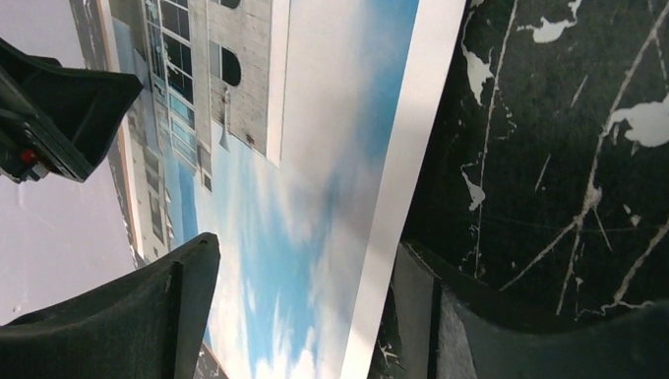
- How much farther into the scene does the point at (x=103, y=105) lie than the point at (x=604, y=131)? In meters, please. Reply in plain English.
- Taking the point at (x=604, y=131) as the reference, the point at (x=103, y=105) is farther away by 0.167 m.
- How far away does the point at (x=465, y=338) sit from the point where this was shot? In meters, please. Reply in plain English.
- From the lens, the point at (x=465, y=338) is about 0.074 m away.
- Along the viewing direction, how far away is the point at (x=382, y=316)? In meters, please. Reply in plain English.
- Measured from the camera, the point at (x=382, y=316) is 0.170 m away.
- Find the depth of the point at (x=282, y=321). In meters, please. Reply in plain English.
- The point at (x=282, y=321) sits 0.235 m from the camera.
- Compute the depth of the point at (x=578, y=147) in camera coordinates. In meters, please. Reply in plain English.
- The point at (x=578, y=147) is at a depth of 0.100 m.
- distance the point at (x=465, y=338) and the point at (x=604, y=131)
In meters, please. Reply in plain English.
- The straight-line distance between the point at (x=465, y=338) and the point at (x=604, y=131) is 0.058 m.
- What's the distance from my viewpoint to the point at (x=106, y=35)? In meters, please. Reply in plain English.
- The photo places the point at (x=106, y=35) at a depth of 0.321 m.
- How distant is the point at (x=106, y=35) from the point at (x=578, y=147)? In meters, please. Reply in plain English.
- The point at (x=106, y=35) lies at a distance from the point at (x=578, y=147) of about 0.338 m.
